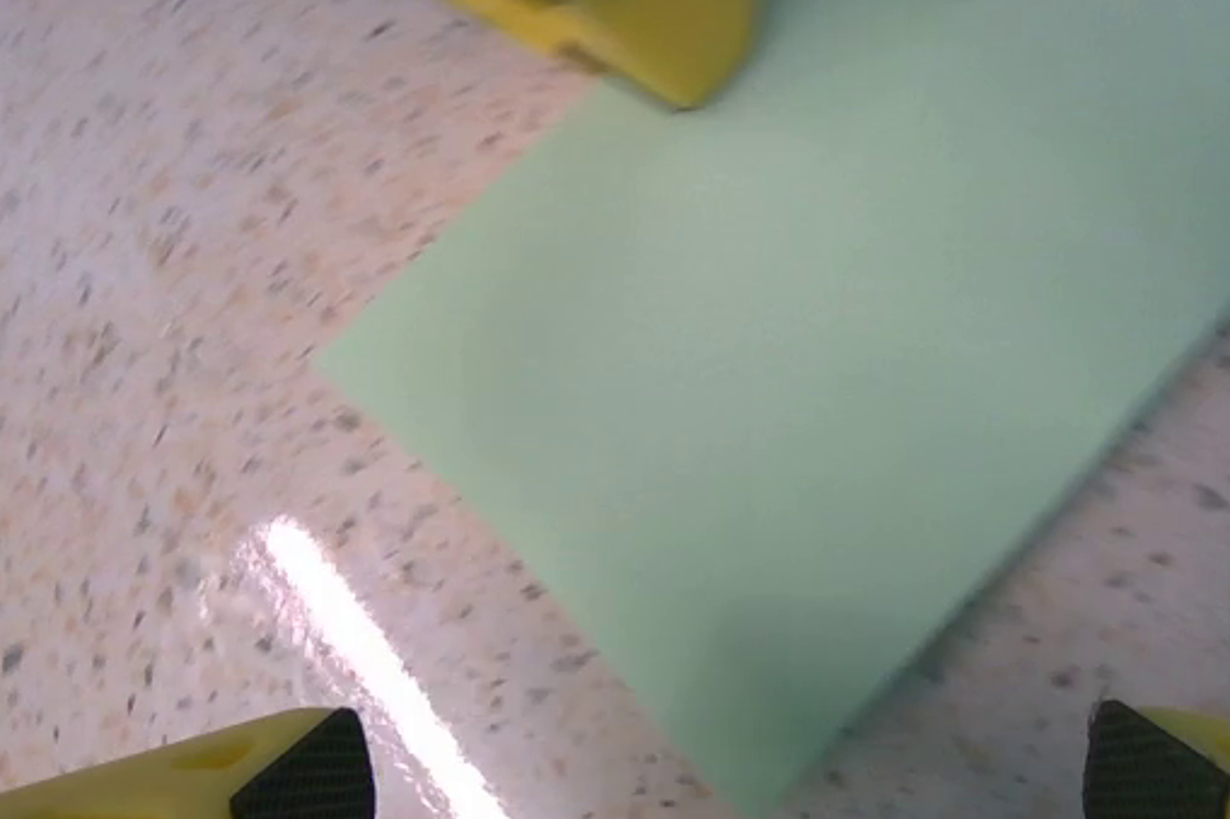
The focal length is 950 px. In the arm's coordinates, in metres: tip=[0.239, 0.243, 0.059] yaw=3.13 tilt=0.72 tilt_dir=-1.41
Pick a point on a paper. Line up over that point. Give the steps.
Paper: at (909, 279)
Going straight down, the gripper lands at: (779, 718)
Offset right in the picture ~ 0.022 m
Offset up in the picture ~ 0.068 m
Picture right, in the arm's axes = (cos(yaw), sin(yaw)) = (cos(3.13), sin(3.13)) = (-1.000, 0.012)
Picture up, in the arm's axes = (-sin(yaw), cos(yaw)) = (-0.012, -1.000)
Move = offset right * picture right + offset up * picture up = 0.022 * (-1.000, 0.012) + 0.068 * (-0.012, -1.000) = (-0.023, -0.068) m
Target = tip + move = (0.239, 0.243) + (-0.023, -0.068) = (0.216, 0.175) m
Distance to move = sqrt((-0.023)**2 + (-0.068)**2) = 0.072 m
Already lined up (within 0.02 m)? 0.072 >= 0.02, so no
